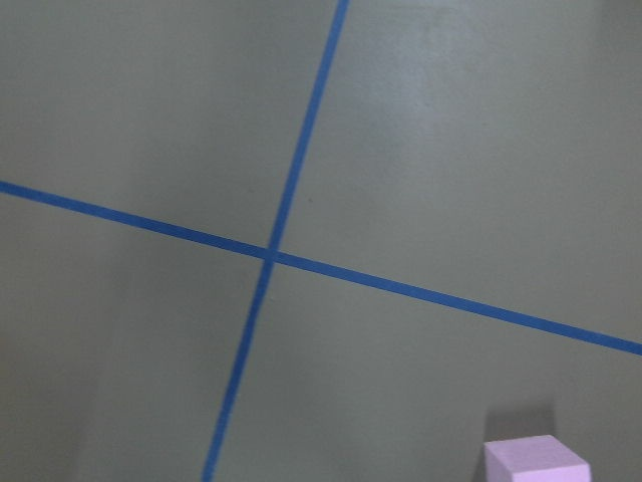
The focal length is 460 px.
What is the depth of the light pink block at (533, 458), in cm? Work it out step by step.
Actual span: about 7.3 cm
Endpoints: (486, 458), (581, 458)
Apparent span = 581 - 486 = 95 px
Distance = focal length * actual span / apparent span = 460 * 7.3 / 95 = 35.3 cm
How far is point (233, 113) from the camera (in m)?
0.420
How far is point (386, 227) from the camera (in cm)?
41.7
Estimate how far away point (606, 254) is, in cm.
42.0
